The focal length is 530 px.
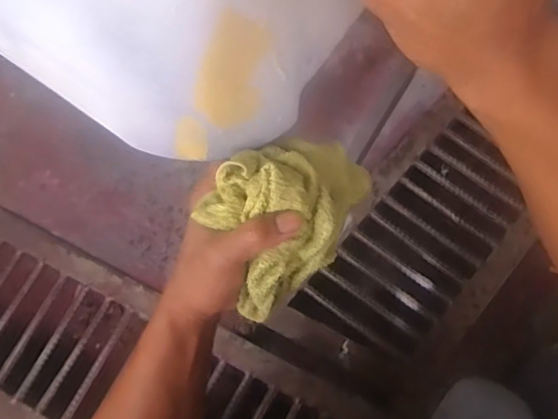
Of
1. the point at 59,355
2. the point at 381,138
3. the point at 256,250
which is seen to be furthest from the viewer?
the point at 381,138

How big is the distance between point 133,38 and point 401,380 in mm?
780

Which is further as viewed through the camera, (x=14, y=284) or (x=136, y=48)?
(x=14, y=284)

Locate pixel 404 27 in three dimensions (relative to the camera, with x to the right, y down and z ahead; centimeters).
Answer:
(5.7, -8.3, 24.2)

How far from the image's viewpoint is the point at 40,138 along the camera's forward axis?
1080mm

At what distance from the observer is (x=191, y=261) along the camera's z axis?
0.371 meters

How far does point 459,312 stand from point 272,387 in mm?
359

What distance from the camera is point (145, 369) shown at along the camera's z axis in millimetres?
383

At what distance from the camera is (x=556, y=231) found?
27.9cm

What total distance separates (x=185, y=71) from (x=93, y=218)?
0.801 metres

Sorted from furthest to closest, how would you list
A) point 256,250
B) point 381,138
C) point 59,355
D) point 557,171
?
point 381,138
point 59,355
point 256,250
point 557,171

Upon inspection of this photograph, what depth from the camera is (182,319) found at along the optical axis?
0.384 m

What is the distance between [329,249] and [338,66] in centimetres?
80.3

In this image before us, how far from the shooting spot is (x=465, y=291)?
3.155ft

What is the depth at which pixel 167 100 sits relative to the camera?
31.5 cm

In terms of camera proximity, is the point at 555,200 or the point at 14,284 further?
the point at 14,284

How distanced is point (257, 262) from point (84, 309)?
0.734 metres

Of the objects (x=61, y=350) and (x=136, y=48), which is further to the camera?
(x=61, y=350)

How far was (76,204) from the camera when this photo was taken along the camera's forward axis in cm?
103.6

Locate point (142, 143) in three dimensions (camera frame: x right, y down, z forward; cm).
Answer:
(-9.4, -4.5, 36.6)

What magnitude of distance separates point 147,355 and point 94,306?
65.1 cm

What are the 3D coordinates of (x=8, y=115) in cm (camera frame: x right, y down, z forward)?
(-56.5, -19.7, 110.8)

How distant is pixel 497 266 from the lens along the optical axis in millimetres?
957
